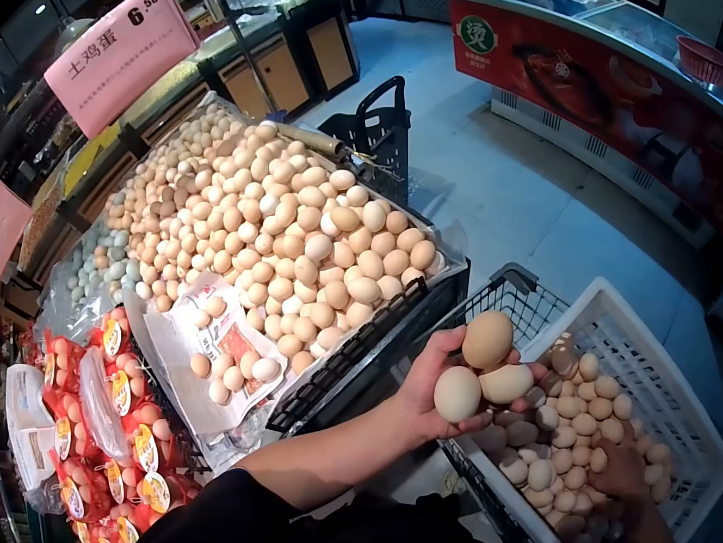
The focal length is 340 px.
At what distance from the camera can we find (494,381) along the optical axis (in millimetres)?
266

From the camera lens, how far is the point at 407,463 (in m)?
1.11

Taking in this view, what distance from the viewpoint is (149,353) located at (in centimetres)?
62.7

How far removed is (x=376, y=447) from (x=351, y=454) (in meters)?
0.03

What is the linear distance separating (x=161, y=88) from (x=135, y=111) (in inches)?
8.39

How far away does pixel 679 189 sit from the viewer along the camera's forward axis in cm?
97.8

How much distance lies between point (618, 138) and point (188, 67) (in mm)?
2356

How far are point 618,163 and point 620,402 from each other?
135.0 cm

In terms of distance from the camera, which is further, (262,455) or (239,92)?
(239,92)

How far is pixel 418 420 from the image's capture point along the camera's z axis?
0.948 feet

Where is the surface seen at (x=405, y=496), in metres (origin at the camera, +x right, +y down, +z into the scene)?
(0.137, 0.784, 0.972)

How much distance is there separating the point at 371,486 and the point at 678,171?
183.0 centimetres

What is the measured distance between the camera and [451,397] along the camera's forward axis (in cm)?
26.1

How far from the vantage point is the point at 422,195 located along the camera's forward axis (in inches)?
64.97

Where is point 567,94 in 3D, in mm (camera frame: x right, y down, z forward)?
(922, -830, 1165)

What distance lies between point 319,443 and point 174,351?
1.693ft

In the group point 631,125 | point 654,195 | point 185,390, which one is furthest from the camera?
point 654,195

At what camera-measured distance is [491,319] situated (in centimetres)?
25.5

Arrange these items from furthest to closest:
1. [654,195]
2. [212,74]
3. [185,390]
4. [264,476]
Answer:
[212,74] > [654,195] > [185,390] > [264,476]

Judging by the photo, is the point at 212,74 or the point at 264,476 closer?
the point at 264,476

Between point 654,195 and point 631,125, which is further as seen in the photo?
point 654,195

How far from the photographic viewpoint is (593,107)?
1.10 meters

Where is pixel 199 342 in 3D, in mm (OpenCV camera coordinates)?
(-377, 159, 694)
